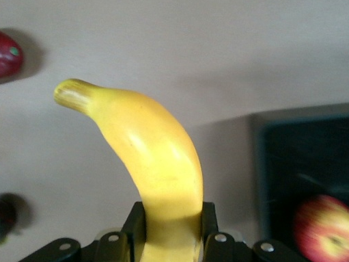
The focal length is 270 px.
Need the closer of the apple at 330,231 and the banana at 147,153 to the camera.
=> banana
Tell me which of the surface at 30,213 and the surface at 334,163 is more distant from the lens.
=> surface at 30,213
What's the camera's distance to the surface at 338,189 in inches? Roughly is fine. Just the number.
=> 13
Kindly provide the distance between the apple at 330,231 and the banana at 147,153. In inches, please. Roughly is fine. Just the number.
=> 10
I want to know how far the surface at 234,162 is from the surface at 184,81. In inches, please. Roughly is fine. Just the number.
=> 5
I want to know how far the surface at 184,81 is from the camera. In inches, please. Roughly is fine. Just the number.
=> 13
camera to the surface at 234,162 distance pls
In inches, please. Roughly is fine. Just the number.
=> 13
